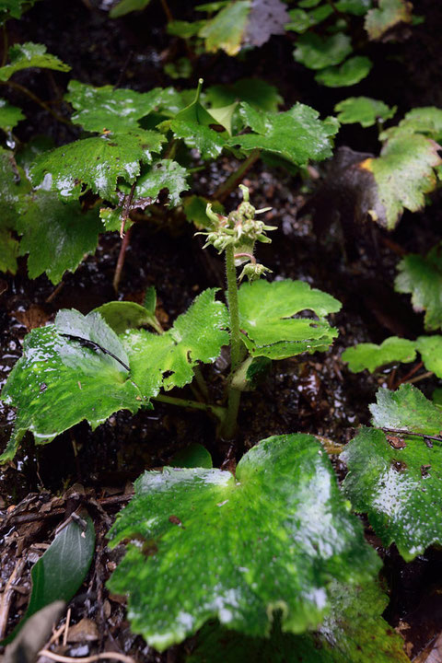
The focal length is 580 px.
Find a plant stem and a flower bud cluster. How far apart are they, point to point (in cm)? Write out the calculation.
Plant stem: pixel (234, 345), depth ≈ 28.5 cm
Flower bud cluster: pixel (239, 234), depth ≈ 24.2 cm
Gap across the image ≈ 4.8 cm
Depth gap = 28.5 - 24.2 = 4.3 cm
Distance = sqrt(gap across the image^2 + depth gap^2) = sqrt(4.8^2 + 4.3^2) = 6.4 cm
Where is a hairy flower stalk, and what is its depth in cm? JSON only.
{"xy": [238, 256], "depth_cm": 26.1}
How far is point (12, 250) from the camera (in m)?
0.33
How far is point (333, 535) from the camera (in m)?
0.21
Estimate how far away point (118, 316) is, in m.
0.32
